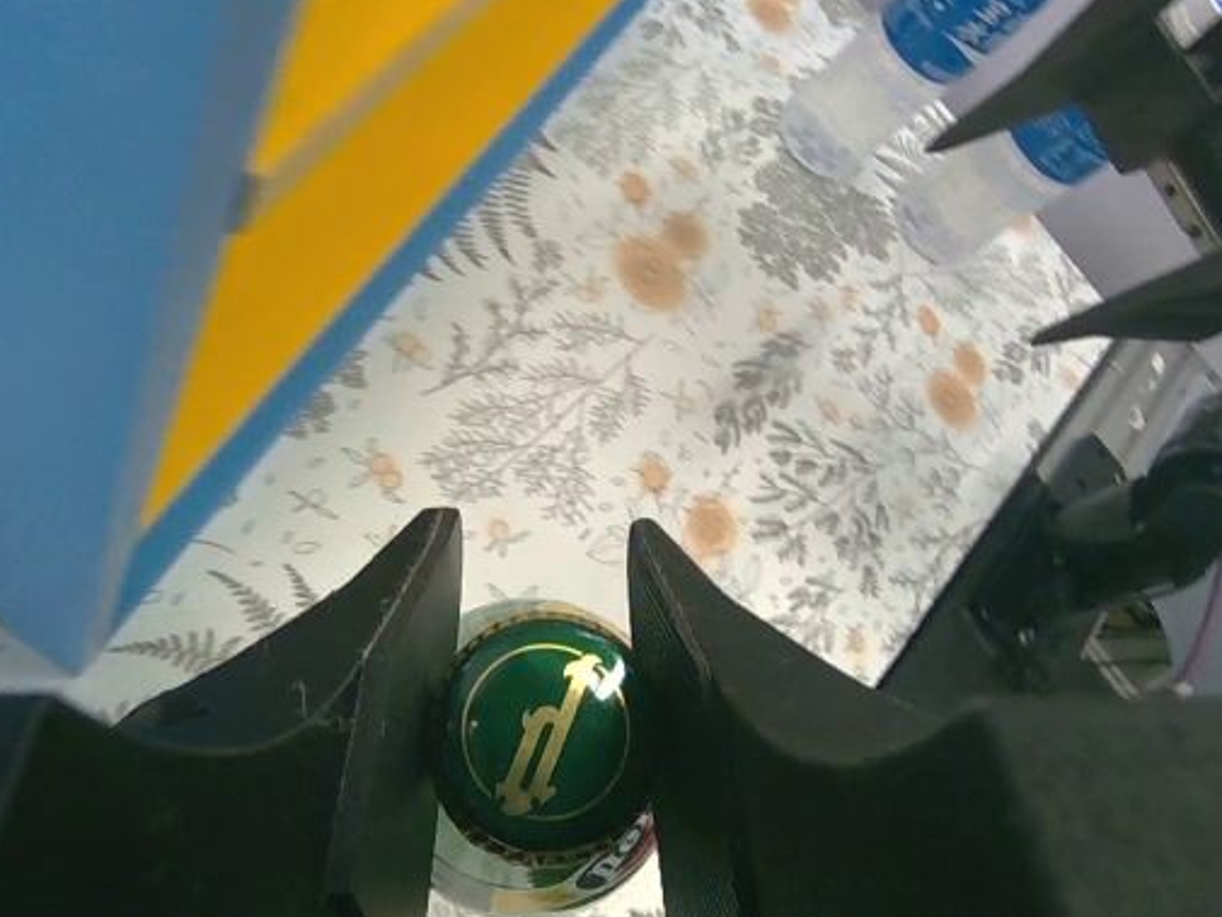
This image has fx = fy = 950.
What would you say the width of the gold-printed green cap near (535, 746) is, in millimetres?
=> About 22 millimetres, judging by the image.
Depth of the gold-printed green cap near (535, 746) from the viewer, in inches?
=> It's 4.0 inches away.
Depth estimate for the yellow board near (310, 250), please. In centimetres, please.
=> The yellow board near (310, 250) sits about 25.5 centimetres away.
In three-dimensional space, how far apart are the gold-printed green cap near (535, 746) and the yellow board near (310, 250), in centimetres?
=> Just about 18.4 centimetres.
